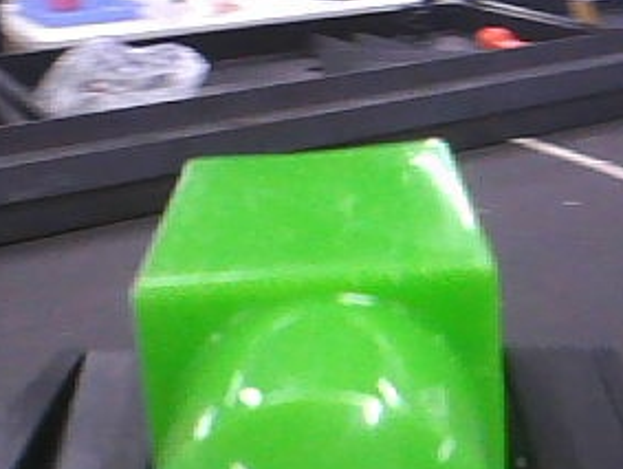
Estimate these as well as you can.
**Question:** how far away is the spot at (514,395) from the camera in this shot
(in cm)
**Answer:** Approx. 10.7 cm.

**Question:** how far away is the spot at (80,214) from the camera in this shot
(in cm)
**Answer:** Approx. 108.3 cm.

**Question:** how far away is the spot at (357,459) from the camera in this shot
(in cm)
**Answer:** Approx. 8.7 cm.

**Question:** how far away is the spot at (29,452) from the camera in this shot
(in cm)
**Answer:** Approx. 10.4 cm.

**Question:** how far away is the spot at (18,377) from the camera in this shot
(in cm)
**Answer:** Approx. 83.2 cm.

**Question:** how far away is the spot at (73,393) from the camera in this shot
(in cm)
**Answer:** Approx. 11.5 cm.

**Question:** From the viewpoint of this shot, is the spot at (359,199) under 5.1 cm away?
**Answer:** No.

